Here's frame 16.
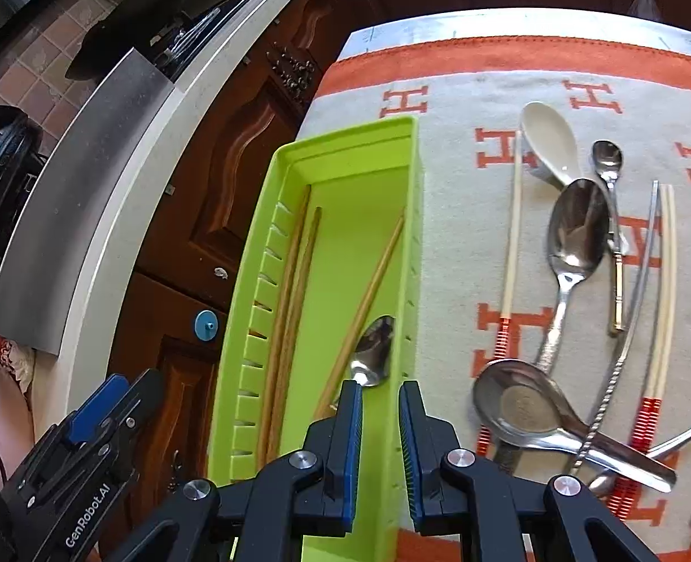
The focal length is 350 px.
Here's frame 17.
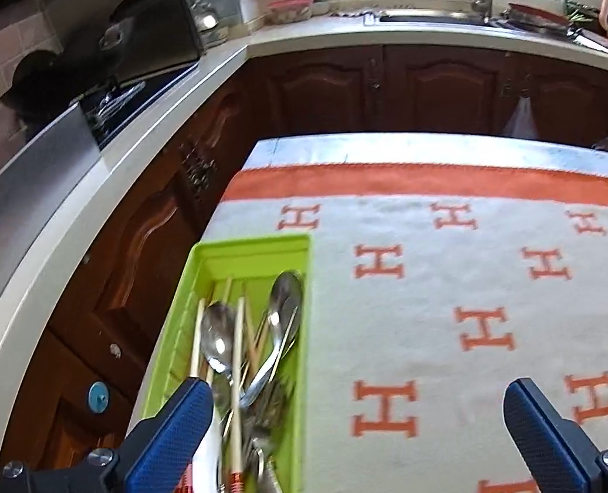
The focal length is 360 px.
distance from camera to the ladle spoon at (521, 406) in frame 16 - 15.2 cm
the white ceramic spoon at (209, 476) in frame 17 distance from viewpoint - 20.6 cm
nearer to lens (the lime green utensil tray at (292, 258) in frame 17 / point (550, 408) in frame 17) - point (550, 408) in frame 17
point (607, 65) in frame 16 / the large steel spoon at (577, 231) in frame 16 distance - 22.9 cm
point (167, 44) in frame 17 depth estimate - 77.2 cm
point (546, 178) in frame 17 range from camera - 41.2 cm
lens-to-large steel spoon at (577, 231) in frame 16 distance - 16.7 cm
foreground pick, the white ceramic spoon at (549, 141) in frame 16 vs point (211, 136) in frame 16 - the white ceramic spoon at (549, 141) in frame 16
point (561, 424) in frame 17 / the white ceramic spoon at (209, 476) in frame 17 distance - 22.3 cm
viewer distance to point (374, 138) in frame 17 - 54.3 cm
